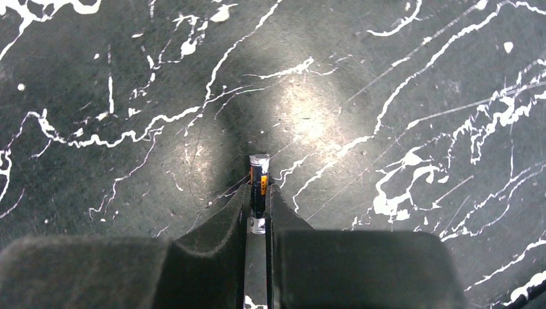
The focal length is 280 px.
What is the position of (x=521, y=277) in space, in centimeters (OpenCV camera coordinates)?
(16.2, 7.9, 18.0)

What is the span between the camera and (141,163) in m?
0.145

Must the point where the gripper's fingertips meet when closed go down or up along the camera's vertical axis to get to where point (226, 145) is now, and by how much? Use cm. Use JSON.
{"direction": "up", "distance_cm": 2.4}

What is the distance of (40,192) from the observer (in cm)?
14.5

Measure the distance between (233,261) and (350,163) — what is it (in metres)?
0.100

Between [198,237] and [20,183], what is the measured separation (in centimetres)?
12.9

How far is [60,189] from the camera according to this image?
0.477 feet

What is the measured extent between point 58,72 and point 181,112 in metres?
0.060

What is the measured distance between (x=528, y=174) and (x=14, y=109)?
279 mm

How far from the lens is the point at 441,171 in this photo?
0.158 m

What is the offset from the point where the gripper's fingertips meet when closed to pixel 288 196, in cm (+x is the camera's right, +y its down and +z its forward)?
(1.6, 0.4, 0.6)

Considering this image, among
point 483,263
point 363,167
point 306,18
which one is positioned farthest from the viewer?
point 483,263

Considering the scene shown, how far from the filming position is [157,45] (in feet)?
0.431

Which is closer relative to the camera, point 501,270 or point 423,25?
point 423,25

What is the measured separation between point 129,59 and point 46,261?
0.124 metres

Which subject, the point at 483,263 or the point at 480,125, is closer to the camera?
the point at 480,125

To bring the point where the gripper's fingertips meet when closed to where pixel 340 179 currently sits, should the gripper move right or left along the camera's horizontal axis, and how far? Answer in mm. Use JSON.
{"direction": "right", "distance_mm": 45}

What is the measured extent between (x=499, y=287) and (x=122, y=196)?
9.45 inches

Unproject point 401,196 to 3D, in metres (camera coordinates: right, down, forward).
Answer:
(0.074, 0.023, 0.160)

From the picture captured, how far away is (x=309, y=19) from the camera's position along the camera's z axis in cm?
13.3

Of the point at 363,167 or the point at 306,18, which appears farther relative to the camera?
the point at 363,167

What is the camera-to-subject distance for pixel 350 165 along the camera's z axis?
0.502ft

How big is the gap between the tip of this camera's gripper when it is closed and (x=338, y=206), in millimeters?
47

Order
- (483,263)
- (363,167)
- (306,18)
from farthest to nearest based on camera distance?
(483,263) → (363,167) → (306,18)

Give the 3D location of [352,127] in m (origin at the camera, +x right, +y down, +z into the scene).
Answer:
(0.042, -0.016, 0.148)

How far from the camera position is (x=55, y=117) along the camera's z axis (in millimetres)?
136

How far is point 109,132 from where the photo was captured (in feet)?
0.459
